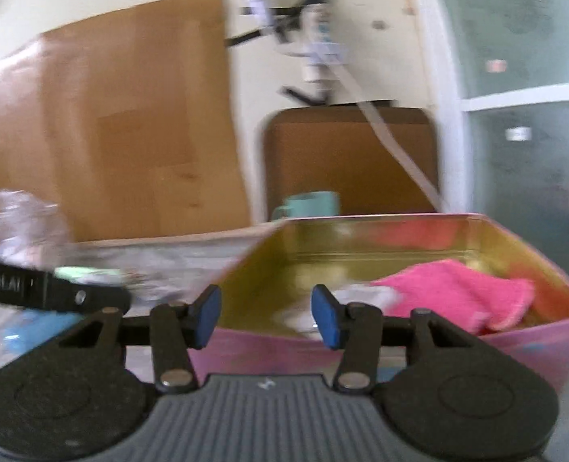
(1) Locate the pink cloth and estimate the distance from the camera (millimetres).
Solution: (461, 288), 280 mm
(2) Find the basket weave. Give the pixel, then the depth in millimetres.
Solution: The camera can't see the basket weave from here.
(3) Can you estimate how far the spot at pixel (436, 67) is from the spot at pixel (65, 245)?
Solution: It comes to 842 mm.
